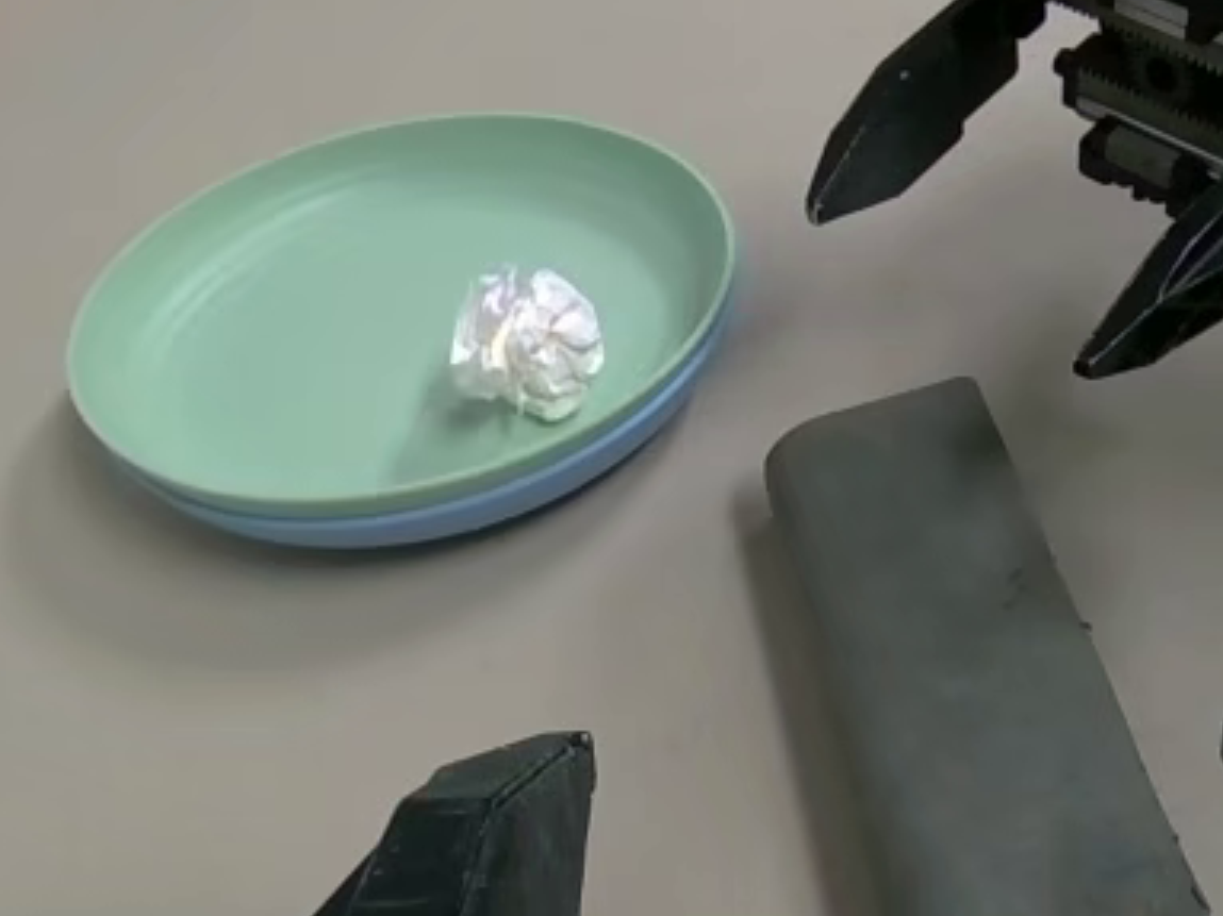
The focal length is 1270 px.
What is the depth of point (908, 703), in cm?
26.2
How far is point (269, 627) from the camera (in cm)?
31.6
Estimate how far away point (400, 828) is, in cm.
7.7
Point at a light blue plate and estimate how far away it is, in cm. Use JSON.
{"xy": [356, 531], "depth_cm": 31.1}
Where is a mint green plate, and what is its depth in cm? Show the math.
Position in the image: (407, 311)
Endpoints: (70, 390), (728, 244)
Size in the image = √((728 - 70)² + (390 - 244)²) = 674 px
Actual size ≈ 18.8 cm
Depth = focal length · actual size / size in the image = 1270 · 18.8 / 674 = 35.4 cm
